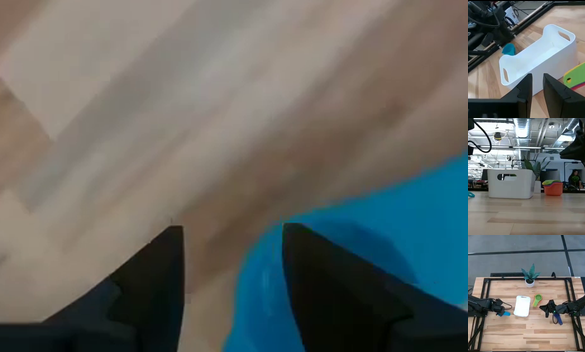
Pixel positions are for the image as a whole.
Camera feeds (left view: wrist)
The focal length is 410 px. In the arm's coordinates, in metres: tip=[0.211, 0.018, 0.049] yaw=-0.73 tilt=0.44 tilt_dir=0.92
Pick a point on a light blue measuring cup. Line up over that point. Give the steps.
Light blue measuring cup: pixel (394, 261)
Spot straight below the gripper: (226, 232)
Offset right in the image: about 0.049 m
Offset up in the image: about -0.006 m
Image right, in the arm's axes = (cos(yaw), sin(yaw)) = (cos(-0.73), sin(-0.73)) = (0.745, -0.667)
Image up, in the arm's axes = (-sin(yaw), cos(yaw)) = (0.667, 0.745)
Move = offset right * image right + offset up * image up = 0.049 * (0.745, -0.667) + (-0.006) * (0.667, 0.745) = (0.033, -0.037) m
Target = tip + move = (0.211, 0.018) + (0.033, -0.037) = (0.244, -0.019) m
Length of the move = sqrt(0.033^2 + (-0.037)^2) = 0.050 m
Already lined up (within 0.02 m)? 0.050 >= 0.02, so no
